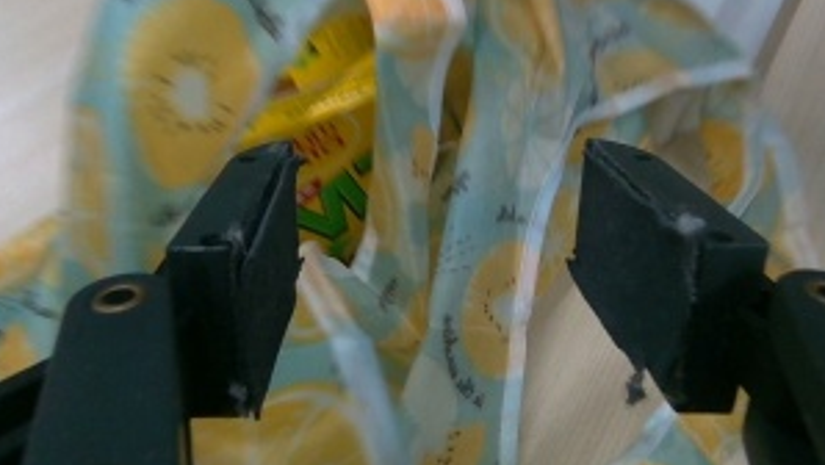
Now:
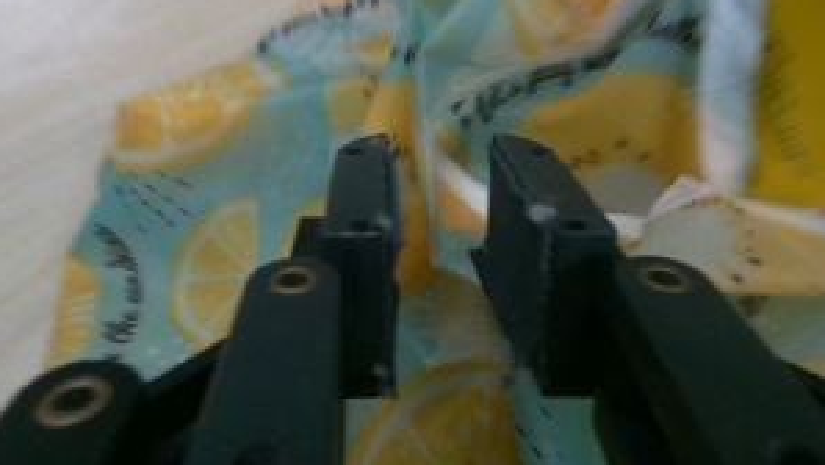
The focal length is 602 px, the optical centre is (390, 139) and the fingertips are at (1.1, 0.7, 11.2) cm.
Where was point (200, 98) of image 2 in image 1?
[26, 244]
